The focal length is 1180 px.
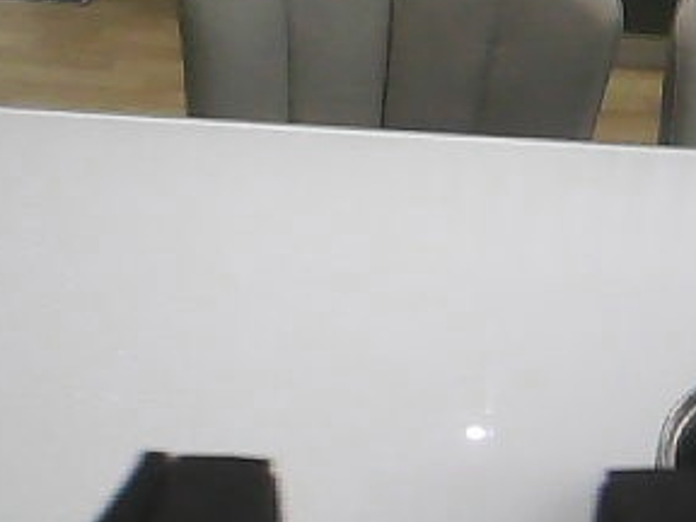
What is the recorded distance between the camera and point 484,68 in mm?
1371

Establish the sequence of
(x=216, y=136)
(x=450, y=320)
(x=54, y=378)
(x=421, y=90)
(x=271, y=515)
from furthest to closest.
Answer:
(x=421, y=90)
(x=216, y=136)
(x=450, y=320)
(x=54, y=378)
(x=271, y=515)

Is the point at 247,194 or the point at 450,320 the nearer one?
the point at 450,320

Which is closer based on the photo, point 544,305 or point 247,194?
point 544,305

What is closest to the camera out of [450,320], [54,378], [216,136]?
[54,378]

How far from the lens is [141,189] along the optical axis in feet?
2.642

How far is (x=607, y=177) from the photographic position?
87.7 cm

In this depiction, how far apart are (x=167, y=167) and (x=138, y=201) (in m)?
0.056

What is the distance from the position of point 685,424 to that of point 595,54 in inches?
35.25

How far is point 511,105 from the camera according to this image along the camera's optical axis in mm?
1358

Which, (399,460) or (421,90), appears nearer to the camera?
(399,460)

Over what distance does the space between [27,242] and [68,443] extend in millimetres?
201

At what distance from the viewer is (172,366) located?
24.72 inches

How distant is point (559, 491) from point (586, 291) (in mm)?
200

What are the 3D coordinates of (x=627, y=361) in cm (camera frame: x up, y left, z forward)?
(-5.6, -15.6, 65.4)

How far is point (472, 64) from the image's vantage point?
4.511ft

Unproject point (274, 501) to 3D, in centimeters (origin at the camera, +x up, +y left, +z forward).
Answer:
(-2.2, 0.7, 10.9)

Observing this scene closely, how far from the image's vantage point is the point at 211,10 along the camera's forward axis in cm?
126.8

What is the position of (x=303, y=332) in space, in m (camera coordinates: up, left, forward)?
(-0.040, 0.025, 0.663)

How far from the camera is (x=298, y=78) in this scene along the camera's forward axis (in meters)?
1.375

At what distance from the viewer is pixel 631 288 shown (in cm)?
72.7

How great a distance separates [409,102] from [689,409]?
0.990 meters

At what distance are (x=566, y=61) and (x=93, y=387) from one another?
2.756 ft
